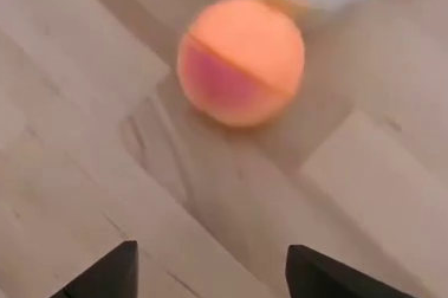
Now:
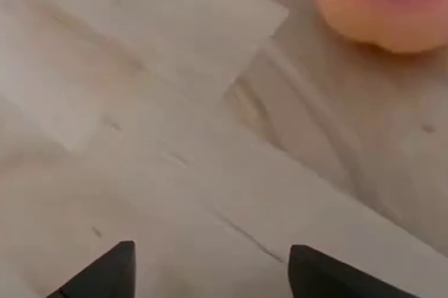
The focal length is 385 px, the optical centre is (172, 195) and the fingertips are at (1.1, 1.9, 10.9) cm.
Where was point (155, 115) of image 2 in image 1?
[66, 133]
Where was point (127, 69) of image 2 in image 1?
[46, 90]
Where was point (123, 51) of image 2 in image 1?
[45, 75]
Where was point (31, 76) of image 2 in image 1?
out of view
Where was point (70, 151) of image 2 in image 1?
out of view
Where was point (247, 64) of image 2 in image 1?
[136, 103]
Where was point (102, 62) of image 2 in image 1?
[28, 81]
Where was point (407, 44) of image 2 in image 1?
[231, 120]
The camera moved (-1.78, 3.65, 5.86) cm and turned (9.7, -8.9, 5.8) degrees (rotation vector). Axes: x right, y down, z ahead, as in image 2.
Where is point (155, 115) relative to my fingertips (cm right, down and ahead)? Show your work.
Same point in image 1: (66, 133)
Lens distortion: small
Corrected for the turn = (66, 133) rotated by (-9.7, 8.9, -5.8) degrees = (127, 207)
Parallax in y = 207 − 115 = 92 px
Pixels from centre = 207 − 195 = 12 px
Depth = (focal length × move down − pixels from centre × move ahead) ÷ parallax = (385 × 3.65 − 12 × 5.86) ÷ 92 = (1405.25 − 70.32) ÷ 92 = 1334.93 ÷ 92 = 14.5 cm
Right of the camera = (x − centre x) × depth ÷ focal length = (155 − 172) × 14.5 ÷ 385 = -0.6 cm
Down from the camera = (y − centre y) × depth ÷ focal length = (115 − 195) × 14.5 ÷ 385 = -3.0 cm
Offset = (right, down, depth) − fingertips = (-0.6, -3.0, 14.5) − (1.1, 1.9, 10.9) = (-1.7, -4.9, 3.6) cm
Would closing now pinch that exact spot? no
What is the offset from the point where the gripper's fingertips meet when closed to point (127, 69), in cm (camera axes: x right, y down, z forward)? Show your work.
Same point in image 1: (46, 90)
Lens distortion: small
Corrected for the turn = (46, 90) rotated by (-9.7, 8.9, -5.8) degrees = (106, 170)
Parallax in y = 170 − 69 = 101 px
Pixels from centre = 170 − 195 = -25 px
Depth = (focal length × move down − pixels from centre × move ahead) ÷ parallax = (385 × 3.65 − (-25) × 5.86) ÷ 101 = (1405.25 − (-146.5)) ÷ 101 = 1551.75 ÷ 101 = 15.4 cm
Right of the camera = (x − centre x) × depth ÷ focal length = (127 − 172) × 15.4 ÷ 385 = -1.8 cm
Down from the camera = (y − centre y) × depth ÷ focal length = (69 − 195) × 15.4 ÷ 385 = -5.0 cm
Offset = (right, down, depth) − fingertips = (-1.8, -5.0, 15.4) − (1.1, 1.9, 10.9) = (-2.9, -6.9, 4.5) cm
Would closing now pinch that exact spot? no
